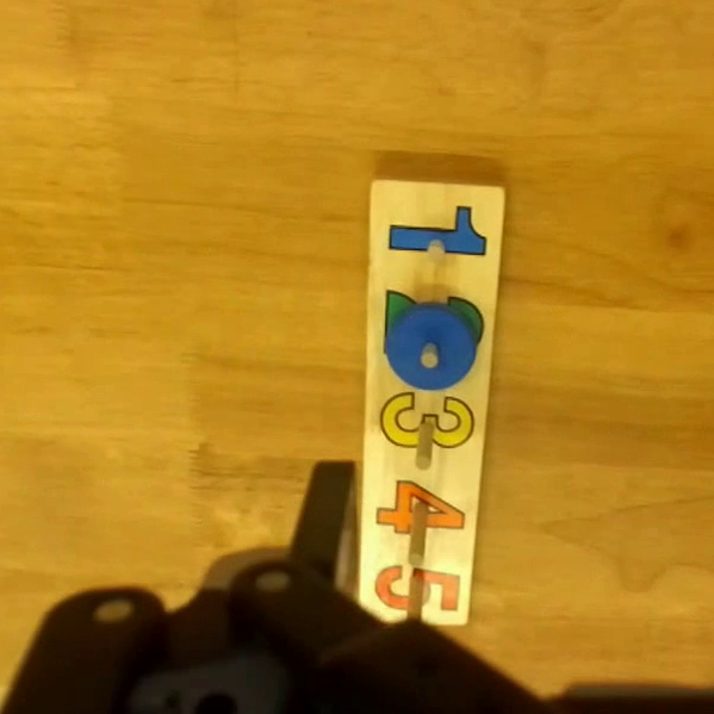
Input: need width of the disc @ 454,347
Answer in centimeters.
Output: 3.7 centimeters wide.
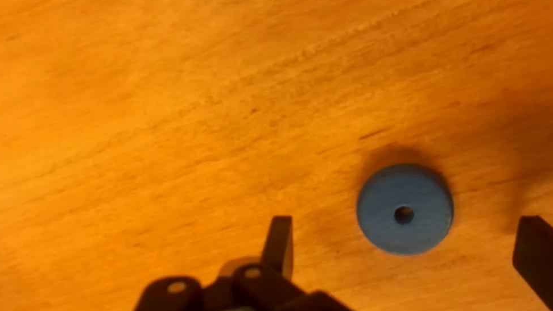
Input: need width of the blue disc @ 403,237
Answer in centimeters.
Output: 3.7 centimeters wide.
